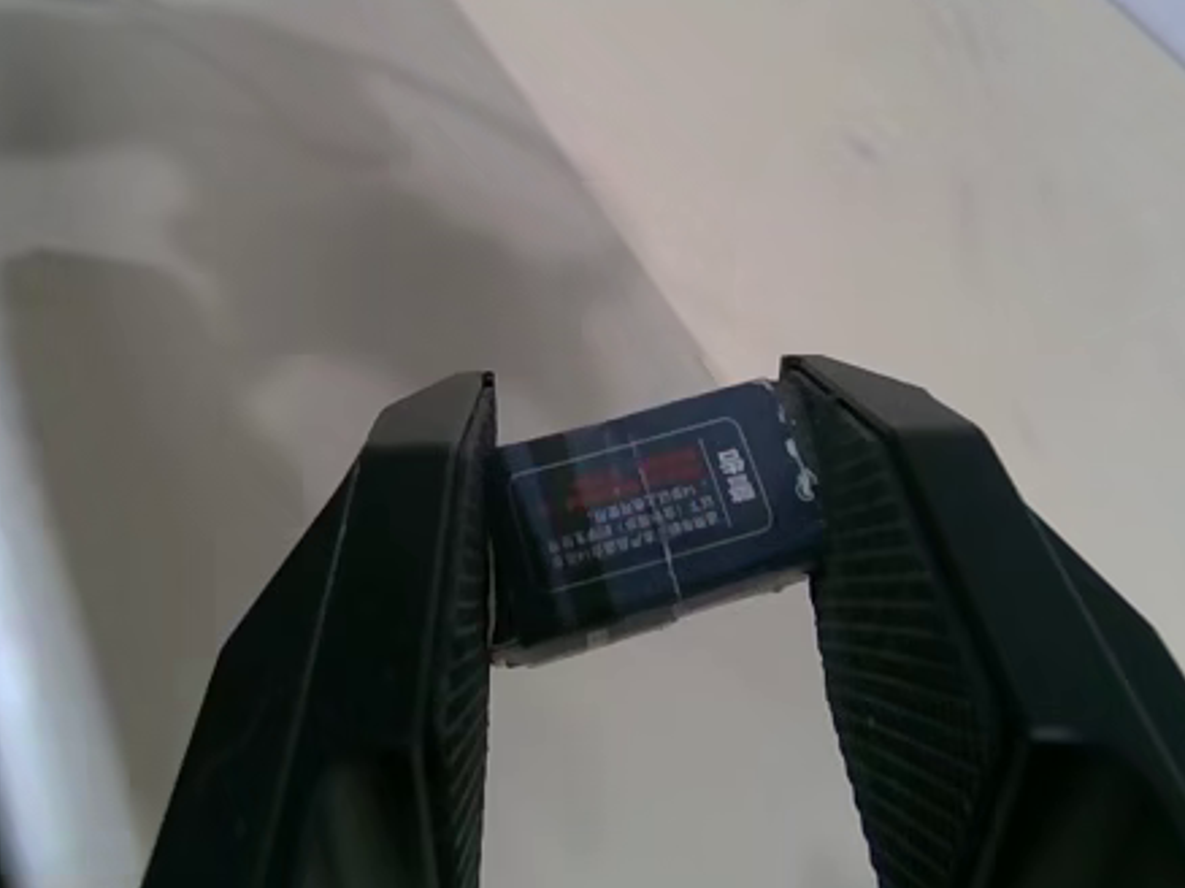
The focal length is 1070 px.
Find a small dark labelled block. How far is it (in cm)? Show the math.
Location: (650, 504)
Edges: (617, 421), (669, 620)
Span in pixels = √((669 - 617)² + (620 - 421)²) = 206 px
True span ≈ 1.7 cm
Depth = focal length · true span / span in pixels = 1070 · 1.7 / 206 = 8.8 cm
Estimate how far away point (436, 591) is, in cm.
6.5
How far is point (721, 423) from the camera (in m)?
0.095
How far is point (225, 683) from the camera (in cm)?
6.3
